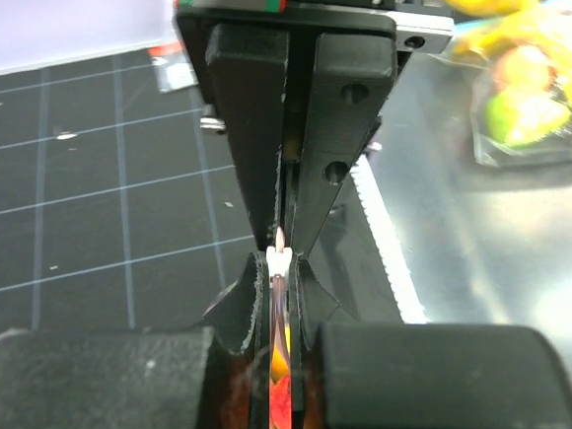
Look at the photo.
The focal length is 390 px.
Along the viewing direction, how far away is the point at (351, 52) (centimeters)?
approx. 10.1 centimeters
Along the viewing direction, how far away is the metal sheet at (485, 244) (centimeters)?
approx. 46.3 centimeters
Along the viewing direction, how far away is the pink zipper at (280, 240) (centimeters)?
approx. 14.9 centimeters
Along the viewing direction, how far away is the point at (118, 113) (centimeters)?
approx. 55.8 centimeters
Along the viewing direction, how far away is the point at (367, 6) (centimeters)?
approx. 10.8 centimeters
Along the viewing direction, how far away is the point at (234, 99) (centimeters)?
approx. 11.2 centimeters
